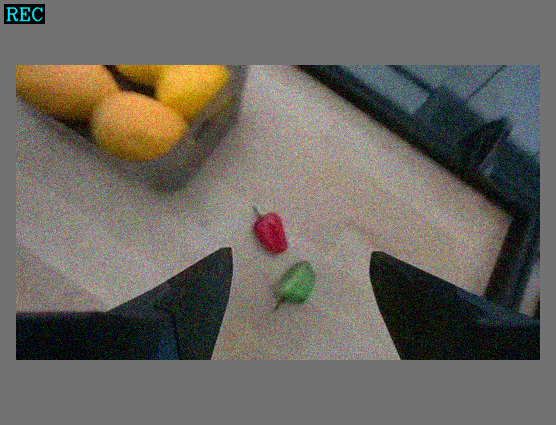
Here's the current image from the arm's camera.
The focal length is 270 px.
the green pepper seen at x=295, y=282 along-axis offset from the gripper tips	3.6 inches
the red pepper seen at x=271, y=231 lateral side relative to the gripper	left
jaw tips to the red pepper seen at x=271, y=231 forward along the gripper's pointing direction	4.5 inches
